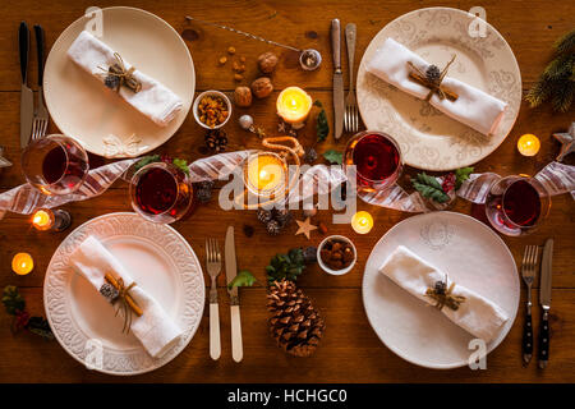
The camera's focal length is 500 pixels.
Determine whether the linen napkin at [459, 109] is narrower than 10 cm. Format: JSON -> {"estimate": true}
To pick up the decorative white plate at [423, 118], how wide is it across? Report lengths in cm. Format: JSON -> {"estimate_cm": 27.1}
What is the real-world size of the silver fork at [214, 295] at its longest? Report lengths in cm. Format: JSON -> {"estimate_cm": 20.0}
Let's figure out how wide the black-handled knife at [546, 302] is. Report lengths in cm. Format: JSON -> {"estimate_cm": 1.7}
larger object among the linen napkin at [459, 109] and the black-handled fork at [528, 315]? Format: JSON -> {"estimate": "linen napkin"}
Looking at this picture, how long is the silver knife at [234, 298]? Report lengths in cm. Format: JSON -> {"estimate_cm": 22.1}
